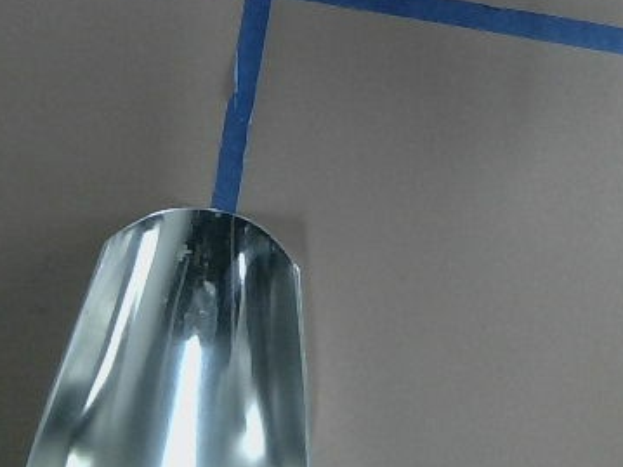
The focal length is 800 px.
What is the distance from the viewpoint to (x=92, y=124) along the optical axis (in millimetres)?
303

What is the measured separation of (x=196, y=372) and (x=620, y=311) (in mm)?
166

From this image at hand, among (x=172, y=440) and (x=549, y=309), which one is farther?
(x=549, y=309)

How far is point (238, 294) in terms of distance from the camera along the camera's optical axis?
11.74 inches

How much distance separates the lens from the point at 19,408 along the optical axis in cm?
31.8

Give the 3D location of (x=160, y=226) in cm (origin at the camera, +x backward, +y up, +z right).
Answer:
(-29.8, 0.3, -5.6)

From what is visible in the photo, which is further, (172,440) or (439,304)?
(439,304)

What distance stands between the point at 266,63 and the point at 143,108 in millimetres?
50

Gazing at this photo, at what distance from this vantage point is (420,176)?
1.015 ft

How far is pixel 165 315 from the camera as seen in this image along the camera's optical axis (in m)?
0.296

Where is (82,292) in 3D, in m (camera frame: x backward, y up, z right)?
(-0.312, -0.022, -0.088)

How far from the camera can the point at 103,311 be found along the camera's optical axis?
296 millimetres

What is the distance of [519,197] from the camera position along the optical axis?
1.021ft

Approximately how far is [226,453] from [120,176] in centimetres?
11.0

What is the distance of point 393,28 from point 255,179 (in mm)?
78

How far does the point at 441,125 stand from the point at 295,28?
0.221 feet

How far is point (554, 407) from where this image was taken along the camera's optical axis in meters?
0.323

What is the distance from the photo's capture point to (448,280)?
31.5 centimetres

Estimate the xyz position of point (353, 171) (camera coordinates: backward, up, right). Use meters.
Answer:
(-0.308, 0.024, 0.016)

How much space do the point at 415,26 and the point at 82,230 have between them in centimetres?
14.9

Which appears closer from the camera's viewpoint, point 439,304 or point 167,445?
point 167,445
